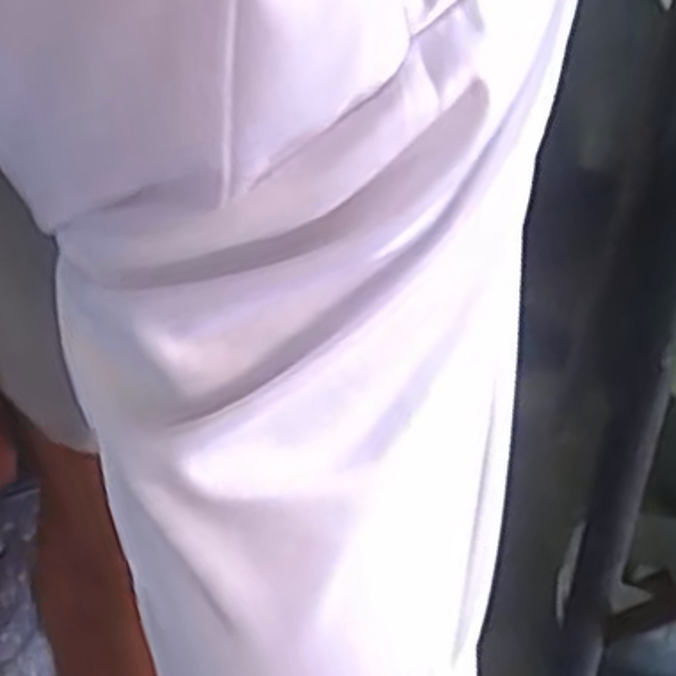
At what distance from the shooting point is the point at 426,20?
0.586ft

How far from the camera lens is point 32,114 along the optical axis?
18.8 cm

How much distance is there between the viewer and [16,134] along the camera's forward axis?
19.3 cm

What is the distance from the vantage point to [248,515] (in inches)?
8.99

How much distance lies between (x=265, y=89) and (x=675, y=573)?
6.043ft

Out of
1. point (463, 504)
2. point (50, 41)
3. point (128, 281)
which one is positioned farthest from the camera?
point (463, 504)

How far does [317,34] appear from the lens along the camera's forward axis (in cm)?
16.8

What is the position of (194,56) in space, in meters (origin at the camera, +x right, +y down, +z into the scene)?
(-0.020, -0.040, 0.165)

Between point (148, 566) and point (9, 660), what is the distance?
0.435m

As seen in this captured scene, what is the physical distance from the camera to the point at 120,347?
8.82 inches

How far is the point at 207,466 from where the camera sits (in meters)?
0.223

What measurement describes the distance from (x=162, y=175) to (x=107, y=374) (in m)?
0.062

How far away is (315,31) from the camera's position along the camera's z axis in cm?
16.7

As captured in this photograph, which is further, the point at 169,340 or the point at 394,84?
the point at 169,340

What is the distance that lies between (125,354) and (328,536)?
0.055 meters

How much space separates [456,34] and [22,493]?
51.4 cm

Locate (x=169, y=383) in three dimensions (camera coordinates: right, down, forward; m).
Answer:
(-0.033, 0.009, 0.221)

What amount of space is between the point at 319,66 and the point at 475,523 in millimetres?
143

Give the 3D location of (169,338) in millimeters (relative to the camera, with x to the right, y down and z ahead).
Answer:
(-31, 0, 215)

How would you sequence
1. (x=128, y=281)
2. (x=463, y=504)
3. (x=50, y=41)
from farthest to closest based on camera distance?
(x=463, y=504) > (x=128, y=281) > (x=50, y=41)

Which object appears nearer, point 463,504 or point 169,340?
point 169,340

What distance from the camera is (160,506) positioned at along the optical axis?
0.755ft

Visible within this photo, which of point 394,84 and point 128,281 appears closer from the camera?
point 394,84
